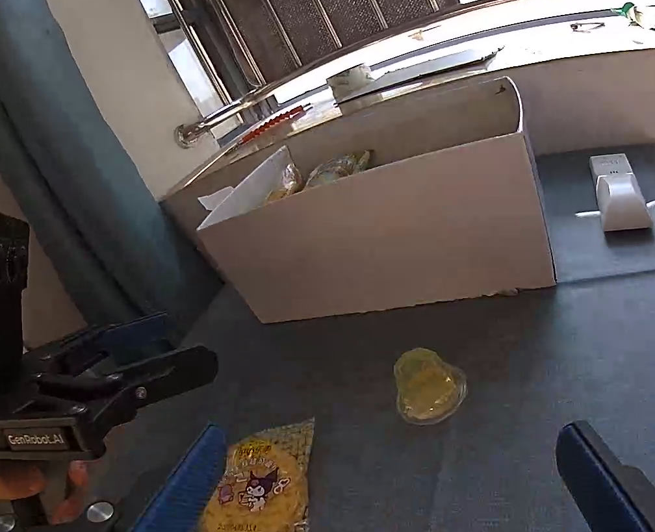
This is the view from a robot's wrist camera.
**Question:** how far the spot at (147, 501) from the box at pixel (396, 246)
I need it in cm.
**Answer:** 24.4 cm

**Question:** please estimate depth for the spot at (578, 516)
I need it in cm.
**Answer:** 13.0 cm

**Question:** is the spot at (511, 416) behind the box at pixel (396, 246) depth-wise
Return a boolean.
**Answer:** False

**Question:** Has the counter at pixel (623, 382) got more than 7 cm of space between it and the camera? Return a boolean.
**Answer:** True

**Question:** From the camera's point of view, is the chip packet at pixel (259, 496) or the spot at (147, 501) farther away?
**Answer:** The chip packet at pixel (259, 496)

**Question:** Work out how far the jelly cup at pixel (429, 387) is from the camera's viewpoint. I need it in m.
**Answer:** 0.227 m

